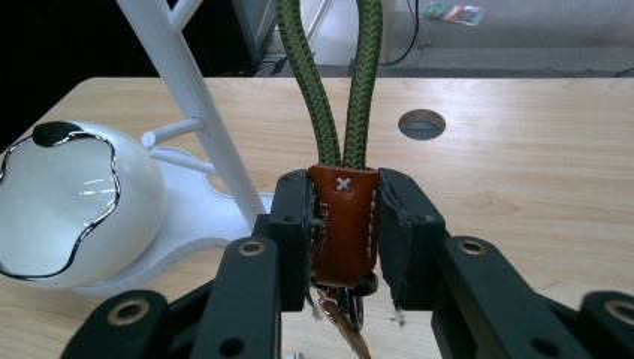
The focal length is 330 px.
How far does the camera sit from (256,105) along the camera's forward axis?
421 millimetres

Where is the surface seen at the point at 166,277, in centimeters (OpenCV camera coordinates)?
(-13.2, 8.7, 28.5)

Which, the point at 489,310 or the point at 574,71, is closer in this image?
the point at 489,310

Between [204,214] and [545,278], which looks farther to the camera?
[204,214]

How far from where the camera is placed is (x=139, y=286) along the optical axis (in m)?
0.28

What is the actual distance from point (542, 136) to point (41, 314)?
0.49 metres

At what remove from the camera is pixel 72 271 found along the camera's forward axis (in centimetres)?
22.2

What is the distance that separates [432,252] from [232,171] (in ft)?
0.59

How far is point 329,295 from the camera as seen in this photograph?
0.337ft

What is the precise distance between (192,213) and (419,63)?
1.42 m

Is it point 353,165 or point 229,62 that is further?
point 229,62

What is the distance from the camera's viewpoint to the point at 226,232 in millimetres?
289

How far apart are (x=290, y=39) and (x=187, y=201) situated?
26.5 centimetres

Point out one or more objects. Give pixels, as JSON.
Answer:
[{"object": "keyring", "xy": [352, 304]}]

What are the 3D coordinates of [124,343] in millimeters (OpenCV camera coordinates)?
(-30, 26, 50)

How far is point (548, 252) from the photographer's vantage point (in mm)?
247

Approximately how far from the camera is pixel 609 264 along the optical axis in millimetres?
234

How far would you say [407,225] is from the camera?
7.6 centimetres
